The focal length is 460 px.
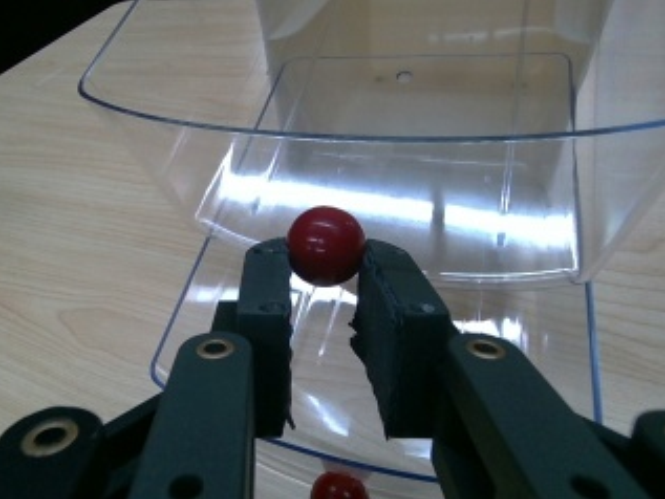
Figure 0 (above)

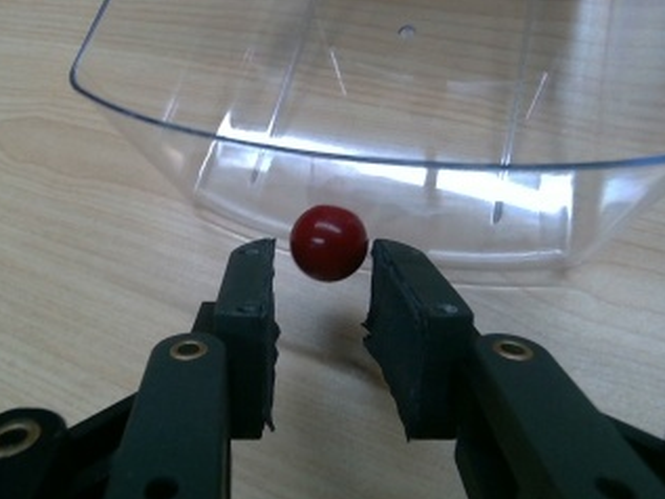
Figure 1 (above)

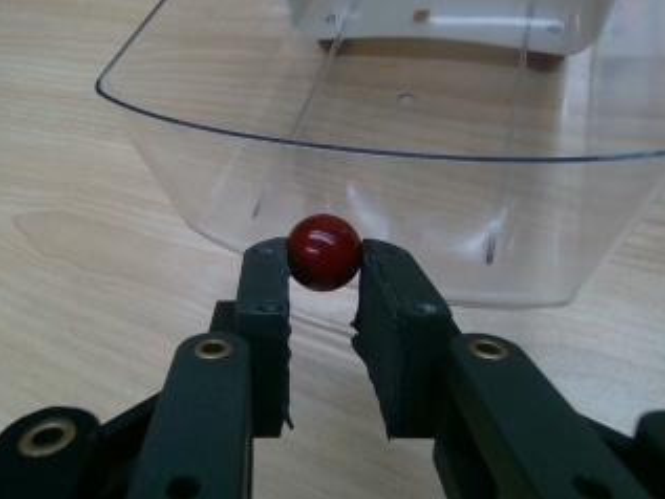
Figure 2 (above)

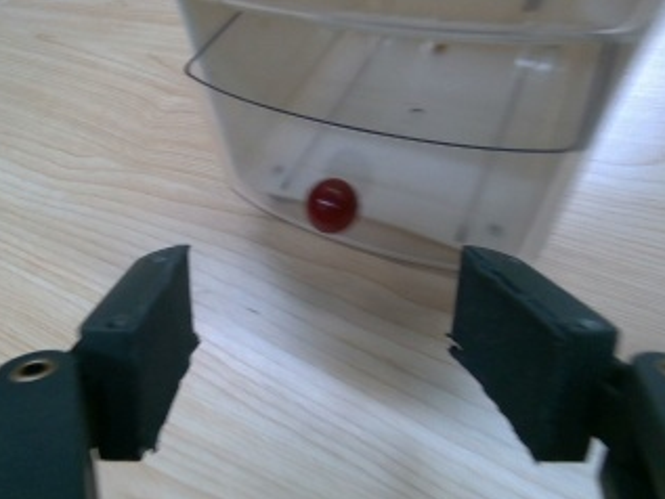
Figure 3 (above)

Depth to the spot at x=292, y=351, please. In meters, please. 0.176 m.
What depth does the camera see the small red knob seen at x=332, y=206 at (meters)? 0.180 m.
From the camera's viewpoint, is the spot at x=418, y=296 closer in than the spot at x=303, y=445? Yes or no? No.
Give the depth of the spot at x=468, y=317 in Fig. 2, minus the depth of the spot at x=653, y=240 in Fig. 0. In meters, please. -0.082 m.
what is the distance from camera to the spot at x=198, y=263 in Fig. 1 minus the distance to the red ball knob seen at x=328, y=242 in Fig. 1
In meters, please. 0.056 m.
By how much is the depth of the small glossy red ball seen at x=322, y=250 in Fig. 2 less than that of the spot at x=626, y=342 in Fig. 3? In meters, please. 0.069 m.
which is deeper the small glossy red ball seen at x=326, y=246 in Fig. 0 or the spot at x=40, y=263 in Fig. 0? The spot at x=40, y=263 in Fig. 0.
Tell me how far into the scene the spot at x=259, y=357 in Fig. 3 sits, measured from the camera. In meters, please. 0.176 m.
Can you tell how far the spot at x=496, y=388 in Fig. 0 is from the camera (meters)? 0.065 m.
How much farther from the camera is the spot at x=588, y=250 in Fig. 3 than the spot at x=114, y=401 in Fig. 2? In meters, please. 0.042 m.
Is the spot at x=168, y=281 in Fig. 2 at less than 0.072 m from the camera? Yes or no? No.
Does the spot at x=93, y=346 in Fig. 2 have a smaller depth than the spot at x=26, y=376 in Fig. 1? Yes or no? No.
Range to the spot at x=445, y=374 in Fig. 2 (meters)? 0.076 m.
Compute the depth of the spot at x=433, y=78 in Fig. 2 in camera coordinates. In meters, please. 0.210 m.
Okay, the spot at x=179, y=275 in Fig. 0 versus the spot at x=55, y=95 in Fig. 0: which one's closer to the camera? The spot at x=179, y=275 in Fig. 0.
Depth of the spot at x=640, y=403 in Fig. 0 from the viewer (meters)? 0.181 m.
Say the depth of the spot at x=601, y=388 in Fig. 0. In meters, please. 0.186 m.
